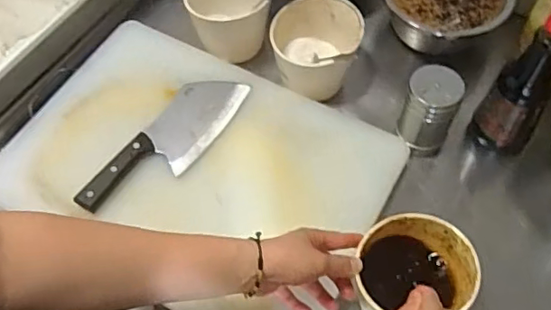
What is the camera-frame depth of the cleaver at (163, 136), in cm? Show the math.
Edge pixels: (222, 82), (93, 212)
Actual size across the line of sight ~ 22.6 cm
Size in the image = sqrt((222 - 93)**2 + (212 - 82)**2) = 183 px
Focal length ~ 570 px
Depth = focal length * actual size / size in the image = 570 * 22.6 / 183 = 70.4 cm
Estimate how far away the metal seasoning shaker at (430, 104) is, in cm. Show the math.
Edge pixels: (444, 65), (413, 155)
Actual size across the line of sight ~ 11.5 cm
Size in the image = sqrt((444 - 413)**2 + (155 - 65)**2) = 95 px
Depth = focal length * actual size / size in the image = 570 * 11.5 / 95 = 69.0 cm
